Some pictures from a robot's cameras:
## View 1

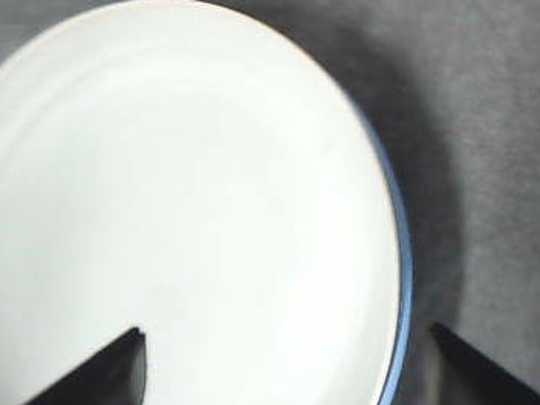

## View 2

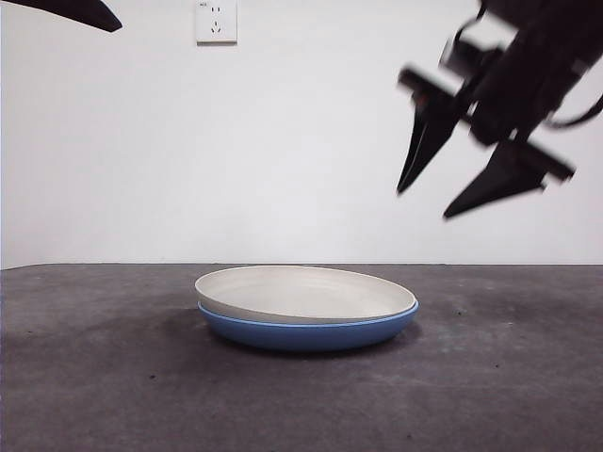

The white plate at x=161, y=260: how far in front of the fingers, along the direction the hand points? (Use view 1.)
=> Approx. 0.139 m.
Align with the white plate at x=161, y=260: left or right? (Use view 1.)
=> Hmm, left.
